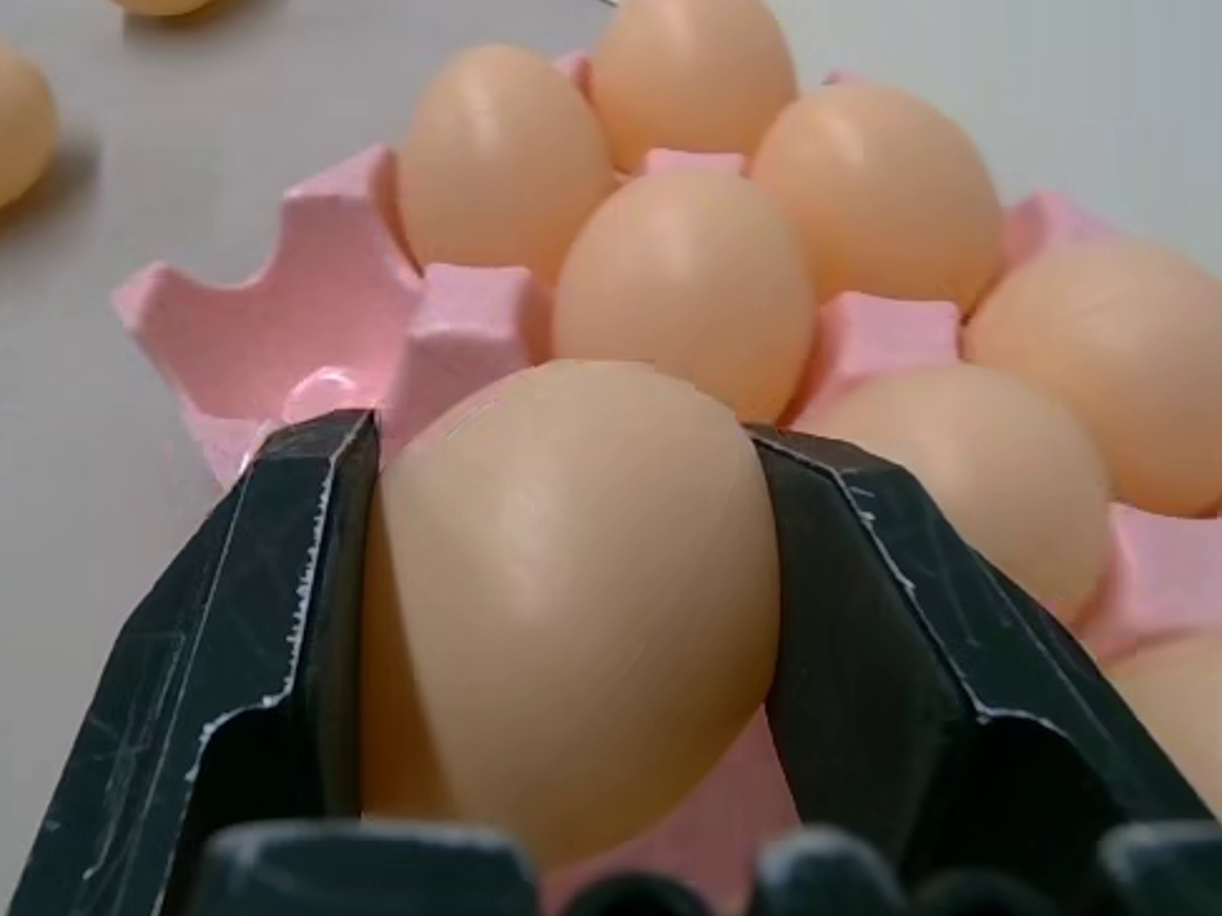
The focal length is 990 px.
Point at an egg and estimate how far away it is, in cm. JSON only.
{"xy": [570, 631], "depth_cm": 7.5}
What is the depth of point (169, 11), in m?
0.268
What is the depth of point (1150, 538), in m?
0.117
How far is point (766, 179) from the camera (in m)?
0.159
